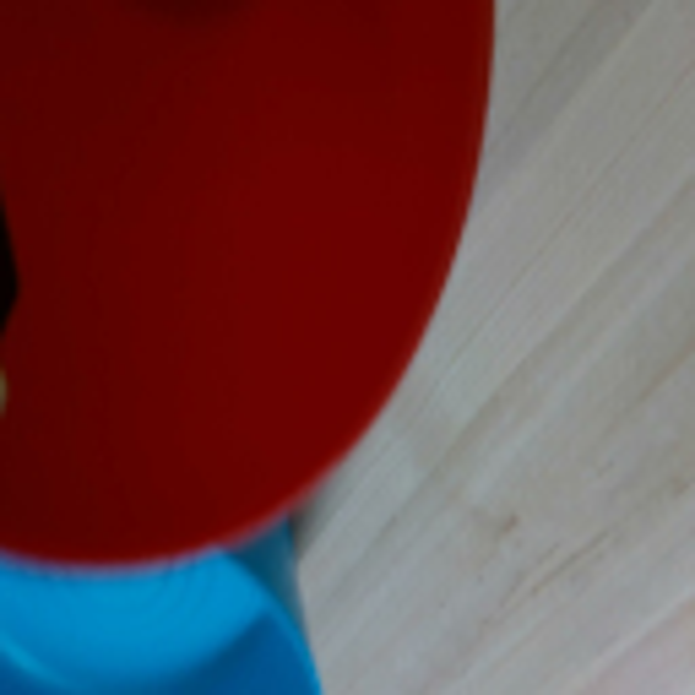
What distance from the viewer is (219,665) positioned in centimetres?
19.8

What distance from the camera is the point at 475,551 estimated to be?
0.198 meters

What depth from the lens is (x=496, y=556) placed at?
200 mm

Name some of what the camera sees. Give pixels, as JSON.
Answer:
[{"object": "cup", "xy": [219, 247]}]

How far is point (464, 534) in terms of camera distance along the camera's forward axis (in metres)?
0.195

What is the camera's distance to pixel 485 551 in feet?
0.652

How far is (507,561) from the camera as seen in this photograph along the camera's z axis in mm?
201

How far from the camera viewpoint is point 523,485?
188mm
